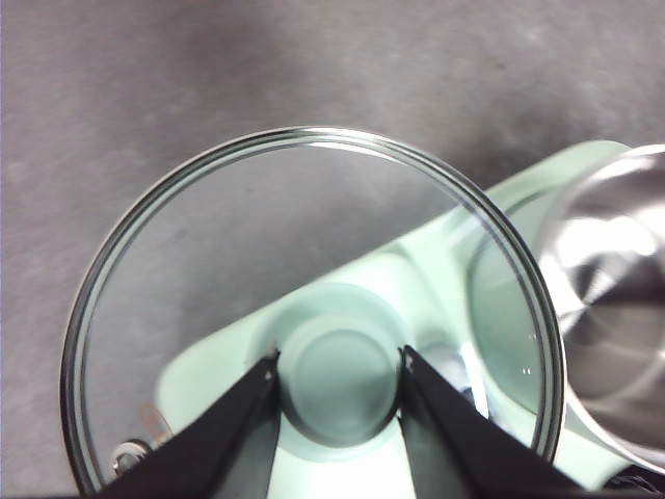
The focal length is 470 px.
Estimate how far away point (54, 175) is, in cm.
34.5
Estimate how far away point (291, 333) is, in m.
0.110
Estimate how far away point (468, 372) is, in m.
0.251
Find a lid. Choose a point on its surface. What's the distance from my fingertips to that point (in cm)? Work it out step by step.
Where the fingertips would meet: at (344, 363), depth ~ 12.3 cm
Lid: at (334, 246), depth ~ 35.4 cm
Forward = object depth - fingertip depth = 35.4 - 12.3 = 23.1 cm
Right of the fingertips ~ -0.6 cm
Down from the fingertips ~ -3.2 cm
Total distance = sqrt(forward**2 + right**2 + down**2) = sqrt(23.1**2 + (-0.6)**2 + (-3.2)**2) = 23.3 cm
